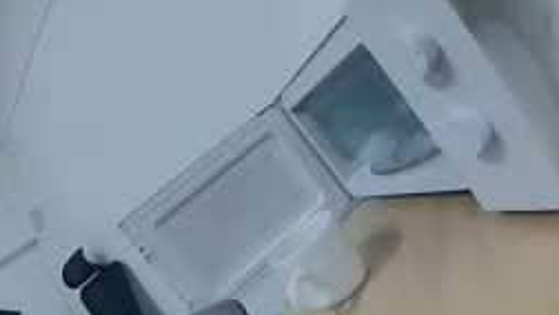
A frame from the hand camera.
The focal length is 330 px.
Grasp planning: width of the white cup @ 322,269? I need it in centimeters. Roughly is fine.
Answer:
8
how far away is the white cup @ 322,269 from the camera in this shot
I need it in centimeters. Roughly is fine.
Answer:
37
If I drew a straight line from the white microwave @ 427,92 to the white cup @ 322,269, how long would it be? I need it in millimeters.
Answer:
222
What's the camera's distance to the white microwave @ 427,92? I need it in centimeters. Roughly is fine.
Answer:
27
